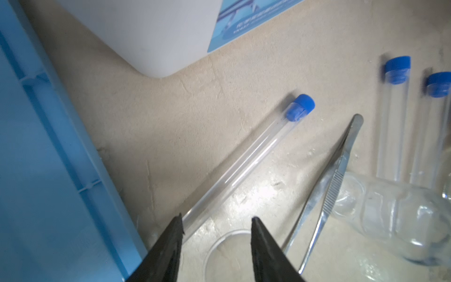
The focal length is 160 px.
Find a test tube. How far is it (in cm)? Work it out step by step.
Location: (301, 107)
Edge pixels: (237, 160), (250, 172)
Apparent size = sqrt((250 - 237)^2 + (172 - 160)^2) = 18 px
Actual size ≈ 1.5 cm
Distance from the camera = focal length * actual size / apparent size = 160 * 1.5 / 18 = 13.3 cm
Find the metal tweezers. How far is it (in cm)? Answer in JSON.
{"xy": [328, 185], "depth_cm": 14.4}
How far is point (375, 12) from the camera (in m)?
0.151
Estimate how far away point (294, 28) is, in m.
0.139
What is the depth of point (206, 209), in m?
0.129
